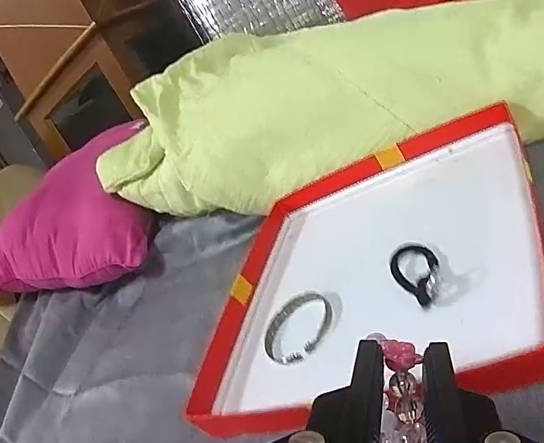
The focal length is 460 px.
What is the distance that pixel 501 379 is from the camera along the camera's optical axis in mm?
188

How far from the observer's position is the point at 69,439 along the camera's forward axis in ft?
1.501

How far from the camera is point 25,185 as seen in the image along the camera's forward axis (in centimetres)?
112.9

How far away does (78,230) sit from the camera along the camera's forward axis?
69.0 centimetres

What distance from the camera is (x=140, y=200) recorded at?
2.129 ft

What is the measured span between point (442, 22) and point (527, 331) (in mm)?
320

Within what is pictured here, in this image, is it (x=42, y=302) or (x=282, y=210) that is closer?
(x=282, y=210)

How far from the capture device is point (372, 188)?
0.440 m

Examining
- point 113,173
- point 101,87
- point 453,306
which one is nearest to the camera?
point 453,306

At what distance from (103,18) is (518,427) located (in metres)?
1.090

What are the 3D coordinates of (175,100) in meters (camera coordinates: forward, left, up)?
(0.608, 0.138, 0.162)

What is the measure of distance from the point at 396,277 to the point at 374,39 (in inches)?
10.26

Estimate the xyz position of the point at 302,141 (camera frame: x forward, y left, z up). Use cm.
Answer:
(46.9, -3.0, 8.1)

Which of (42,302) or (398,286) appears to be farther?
(42,302)

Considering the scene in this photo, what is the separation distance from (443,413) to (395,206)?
0.322 m

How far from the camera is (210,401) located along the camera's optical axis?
1.120ft

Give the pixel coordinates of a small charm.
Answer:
(418, 275)

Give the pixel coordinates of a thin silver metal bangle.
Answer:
[302, 328]

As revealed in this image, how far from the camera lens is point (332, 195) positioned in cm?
47.2
